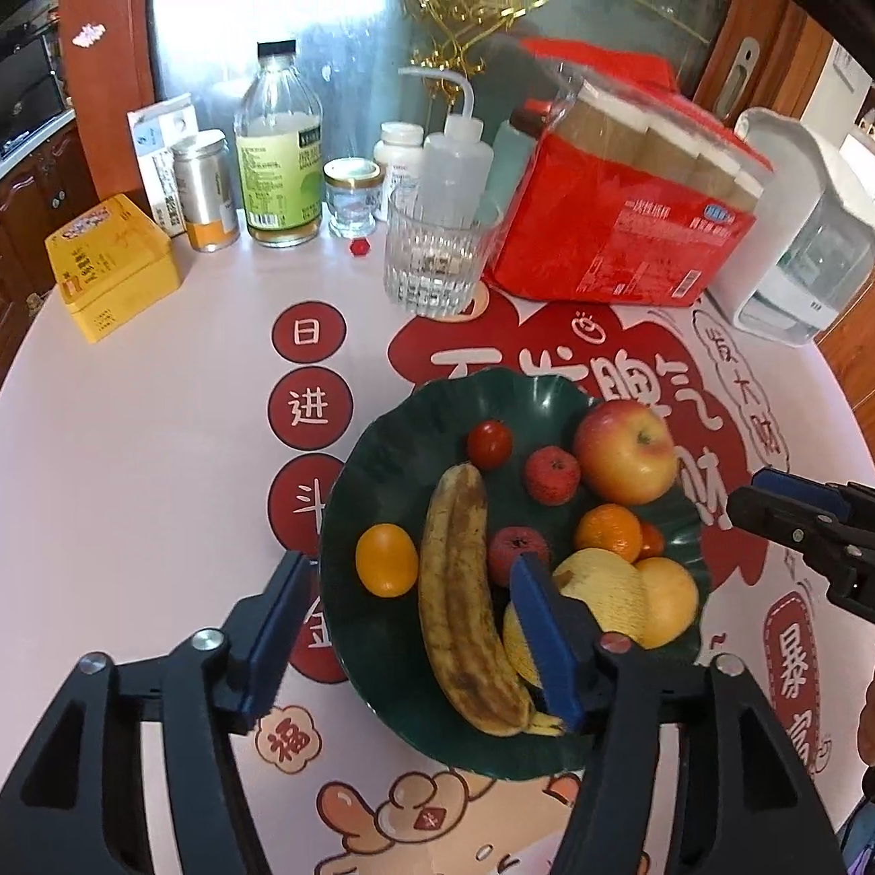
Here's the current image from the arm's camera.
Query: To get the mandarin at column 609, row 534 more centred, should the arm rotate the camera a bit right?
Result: yes
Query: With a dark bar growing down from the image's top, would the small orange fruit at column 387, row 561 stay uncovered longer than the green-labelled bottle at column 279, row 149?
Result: yes
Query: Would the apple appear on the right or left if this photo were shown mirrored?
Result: left
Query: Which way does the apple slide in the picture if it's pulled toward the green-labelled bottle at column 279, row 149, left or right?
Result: left
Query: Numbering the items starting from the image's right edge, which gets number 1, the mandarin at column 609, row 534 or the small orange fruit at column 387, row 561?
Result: the mandarin
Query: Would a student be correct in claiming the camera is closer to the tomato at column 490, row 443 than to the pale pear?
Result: no
